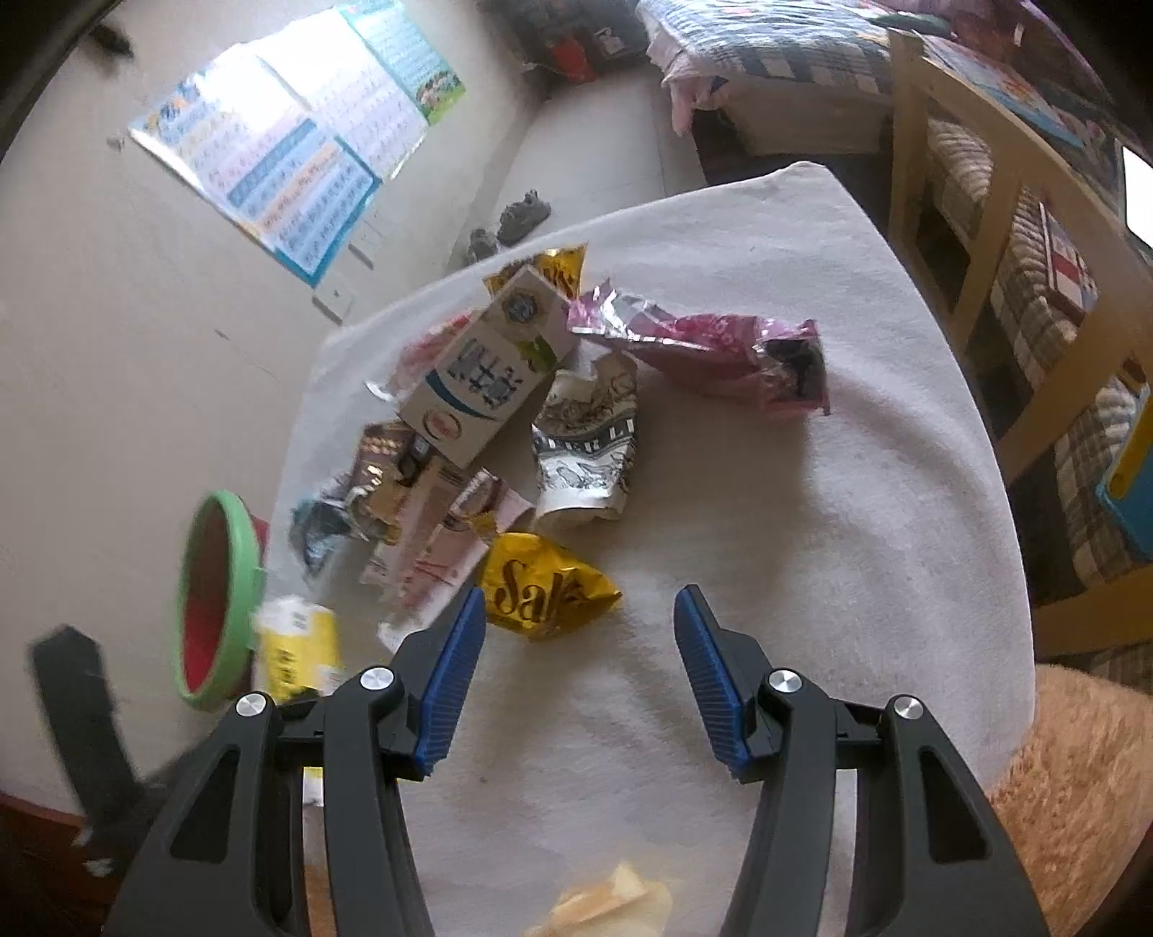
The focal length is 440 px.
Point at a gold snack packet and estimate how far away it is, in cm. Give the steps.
Pixel: (541, 592)
Endpoints: (528, 638), (564, 548)
Size in the image = sqrt((564 - 528)^2 + (638 - 548)^2) = 97 px
Actual size: about 4.1 cm
Depth = focal length * actual size / size in the image = 440 * 4.1 / 97 = 18.6 cm
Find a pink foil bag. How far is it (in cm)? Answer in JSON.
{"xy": [721, 354], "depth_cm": 19.0}
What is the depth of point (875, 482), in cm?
16.8
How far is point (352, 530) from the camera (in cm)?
25.5
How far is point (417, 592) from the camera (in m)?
0.220
